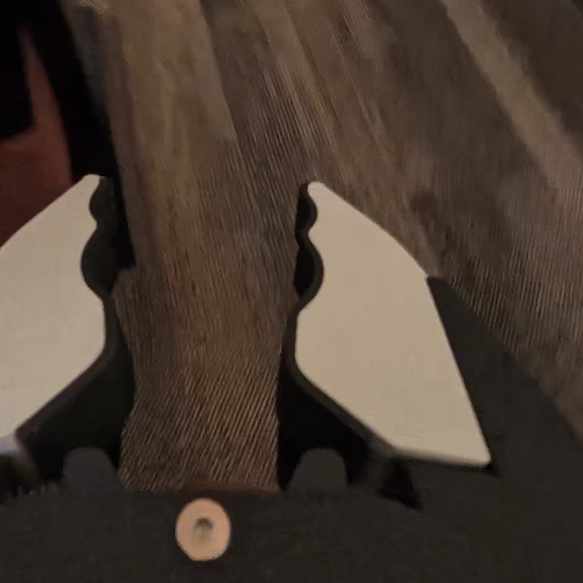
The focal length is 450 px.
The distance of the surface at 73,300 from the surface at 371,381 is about 53 mm.
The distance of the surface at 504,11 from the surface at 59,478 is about 1178 mm.
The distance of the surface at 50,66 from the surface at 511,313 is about 764 mm.
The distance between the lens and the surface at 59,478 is 68 mm.
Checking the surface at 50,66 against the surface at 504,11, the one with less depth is the surface at 50,66.
